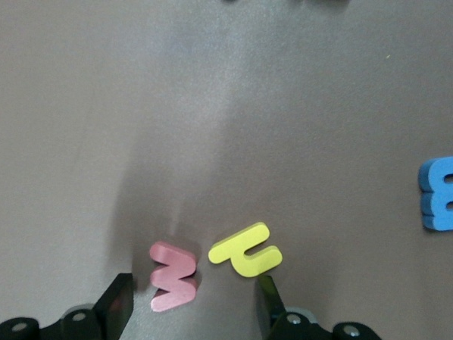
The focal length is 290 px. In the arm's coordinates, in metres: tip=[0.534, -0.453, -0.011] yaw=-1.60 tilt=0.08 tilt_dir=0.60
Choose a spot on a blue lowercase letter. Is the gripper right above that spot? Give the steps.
Blue lowercase letter: pixel (438, 193)
Where the gripper would land: (194, 295)
Offset right in the picture ≈ 0.124 m
Offset up in the picture ≈ 0.056 m
Picture right, in the arm's axes = (cos(yaw), sin(yaw)) = (cos(-1.60), sin(-1.60)) = (-0.029, -1.000)
Picture up, in the arm's axes = (-sin(yaw), cos(yaw)) = (1.000, -0.029)
Move = offset right × picture right + offset up × picture up = 0.124 × (-0.029, -1.000) + 0.056 × (1.000, -0.029) = (0.052, -0.126) m
Target = tip + move = (0.534, -0.453) + (0.052, -0.126) = (0.586, -0.579) m
Length of the move = √(0.052² + (-0.126)²) = 0.136 m
Lined up (within 0.02 m)? 0.136 ≥ 0.02, so no
